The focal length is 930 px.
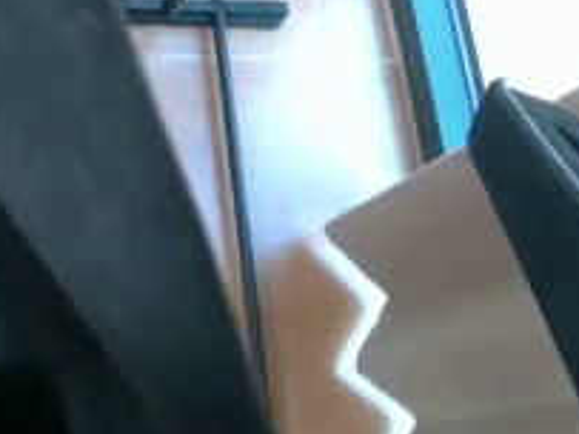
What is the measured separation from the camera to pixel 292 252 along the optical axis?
139.3 cm

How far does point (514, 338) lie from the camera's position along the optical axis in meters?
1.13

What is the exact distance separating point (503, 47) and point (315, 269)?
1.676 ft

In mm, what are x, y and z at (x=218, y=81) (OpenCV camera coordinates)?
(-112, -208, 1416)

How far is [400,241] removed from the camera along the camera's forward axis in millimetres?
1302

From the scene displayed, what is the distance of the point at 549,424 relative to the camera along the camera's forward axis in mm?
1130

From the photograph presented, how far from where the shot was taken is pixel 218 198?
135.3 cm

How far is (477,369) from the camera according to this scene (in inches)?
47.57

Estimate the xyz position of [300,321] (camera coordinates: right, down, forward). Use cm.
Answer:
(0.9, 14.9, 136.4)

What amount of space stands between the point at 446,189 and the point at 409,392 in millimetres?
316

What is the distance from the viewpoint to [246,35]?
1.47 m

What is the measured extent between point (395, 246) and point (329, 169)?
198mm

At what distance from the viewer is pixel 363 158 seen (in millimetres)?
1495

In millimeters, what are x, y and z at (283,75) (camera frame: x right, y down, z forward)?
(-13, -223, 1477)

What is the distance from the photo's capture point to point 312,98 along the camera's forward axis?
148.7cm
